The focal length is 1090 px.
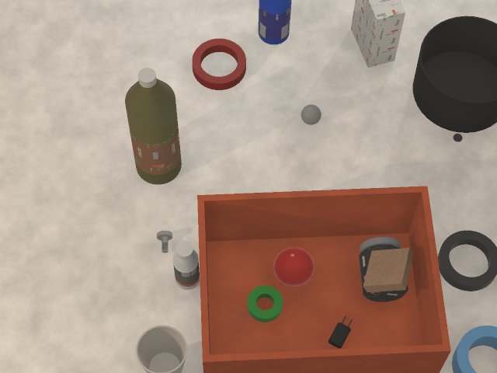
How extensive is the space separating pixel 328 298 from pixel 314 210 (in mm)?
168

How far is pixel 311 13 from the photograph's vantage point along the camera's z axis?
227.0 centimetres

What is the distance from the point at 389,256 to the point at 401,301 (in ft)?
0.413

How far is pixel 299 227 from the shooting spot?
1.988 meters

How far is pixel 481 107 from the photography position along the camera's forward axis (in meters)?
2.054

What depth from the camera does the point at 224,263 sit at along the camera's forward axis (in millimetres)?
2003

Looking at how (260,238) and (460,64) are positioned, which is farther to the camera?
(460,64)

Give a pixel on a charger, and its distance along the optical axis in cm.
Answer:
(339,334), 192.4 cm

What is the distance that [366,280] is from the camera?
1.876 m

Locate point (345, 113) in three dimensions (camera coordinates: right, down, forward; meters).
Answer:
(0.193, -0.144, 2.158)

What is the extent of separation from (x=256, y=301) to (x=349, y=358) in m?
0.261

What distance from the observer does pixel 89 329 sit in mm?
1944

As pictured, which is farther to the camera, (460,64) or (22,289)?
(460,64)

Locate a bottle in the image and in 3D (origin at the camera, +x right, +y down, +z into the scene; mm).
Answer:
[154, 128], at (-164, -101, 1896)

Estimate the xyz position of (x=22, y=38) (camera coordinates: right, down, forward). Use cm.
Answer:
(-46.4, -30.3, 223.4)

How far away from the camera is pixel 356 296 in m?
1.975

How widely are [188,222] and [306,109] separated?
321 millimetres

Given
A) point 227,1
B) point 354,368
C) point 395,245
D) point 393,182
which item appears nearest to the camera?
point 354,368

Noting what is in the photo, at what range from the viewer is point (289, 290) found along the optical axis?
197.9 cm
